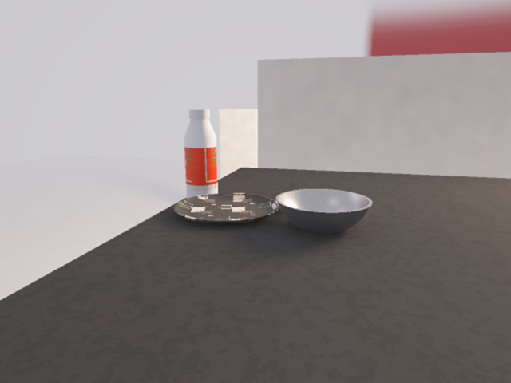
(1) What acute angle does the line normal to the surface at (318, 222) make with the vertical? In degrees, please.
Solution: About 57°.
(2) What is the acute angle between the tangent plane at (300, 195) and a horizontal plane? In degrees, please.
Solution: About 65°.
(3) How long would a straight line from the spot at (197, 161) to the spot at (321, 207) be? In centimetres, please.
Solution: About 19.1 centimetres.
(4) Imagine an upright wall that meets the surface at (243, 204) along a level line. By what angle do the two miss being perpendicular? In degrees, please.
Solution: About 1°.
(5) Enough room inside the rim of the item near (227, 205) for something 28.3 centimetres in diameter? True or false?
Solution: False.
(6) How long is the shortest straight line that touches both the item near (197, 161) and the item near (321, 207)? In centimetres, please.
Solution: About 13.7 centimetres.
